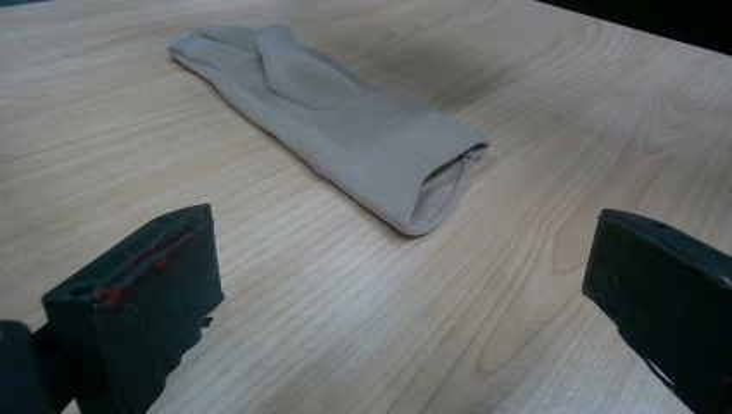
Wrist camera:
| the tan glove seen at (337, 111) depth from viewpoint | 23.5 centimetres |
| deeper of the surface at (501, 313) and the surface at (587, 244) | The surface at (587, 244) |
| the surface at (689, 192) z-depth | 19.7 centimetres |
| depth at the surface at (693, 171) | 21.1 centimetres |
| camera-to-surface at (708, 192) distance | 19.8 centimetres |
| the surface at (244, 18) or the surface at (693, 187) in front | The surface at (693, 187) |
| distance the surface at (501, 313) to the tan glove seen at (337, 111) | 15.5 centimetres |
